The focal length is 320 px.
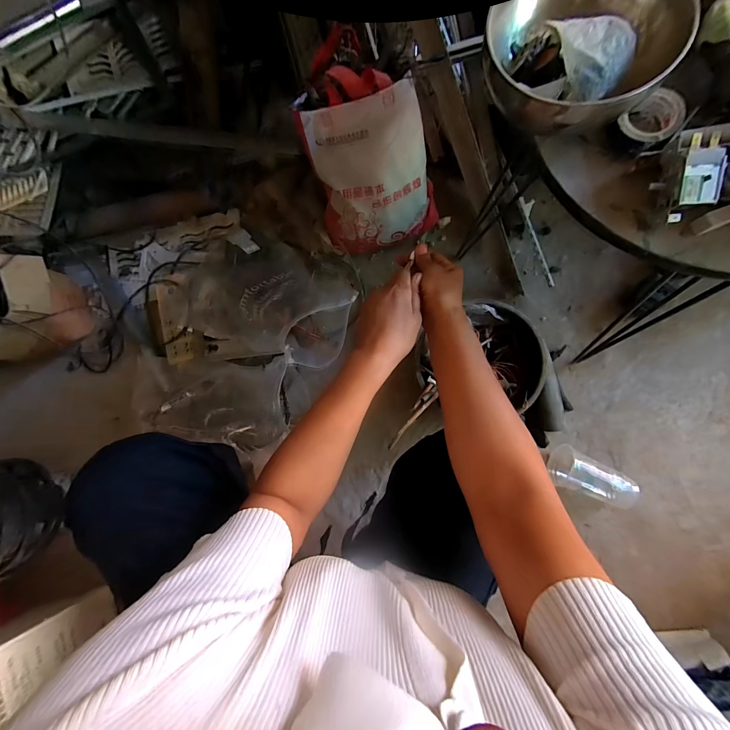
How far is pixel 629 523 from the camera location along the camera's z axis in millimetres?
661

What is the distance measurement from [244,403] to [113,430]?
42.2 cm

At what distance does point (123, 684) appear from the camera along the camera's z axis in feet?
0.43

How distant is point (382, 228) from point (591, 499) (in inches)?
28.18

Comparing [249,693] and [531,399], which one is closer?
[249,693]

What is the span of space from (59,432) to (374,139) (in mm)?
1125

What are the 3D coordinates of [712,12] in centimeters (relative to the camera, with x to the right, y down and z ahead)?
(29.8, -30.3, 27.7)

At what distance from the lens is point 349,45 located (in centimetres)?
62.0

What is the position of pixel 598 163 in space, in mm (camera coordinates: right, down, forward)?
(217, -187, 300)

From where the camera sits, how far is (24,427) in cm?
93.4

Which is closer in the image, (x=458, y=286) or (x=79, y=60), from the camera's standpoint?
(x=458, y=286)

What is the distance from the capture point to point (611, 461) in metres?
0.68

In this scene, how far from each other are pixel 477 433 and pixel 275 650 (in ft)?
0.80

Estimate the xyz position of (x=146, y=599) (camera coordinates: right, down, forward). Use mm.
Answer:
(-129, 138, 190)

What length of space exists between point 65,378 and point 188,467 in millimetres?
783

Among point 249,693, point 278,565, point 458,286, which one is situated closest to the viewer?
point 249,693

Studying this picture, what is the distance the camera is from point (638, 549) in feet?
2.16

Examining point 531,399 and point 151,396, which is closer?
point 531,399

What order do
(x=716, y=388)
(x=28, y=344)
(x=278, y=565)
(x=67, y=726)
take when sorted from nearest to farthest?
(x=67, y=726) → (x=278, y=565) → (x=716, y=388) → (x=28, y=344)

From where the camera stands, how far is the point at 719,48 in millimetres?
282

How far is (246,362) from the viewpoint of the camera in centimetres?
78.9

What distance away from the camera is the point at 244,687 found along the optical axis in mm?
153

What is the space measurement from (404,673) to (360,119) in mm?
672
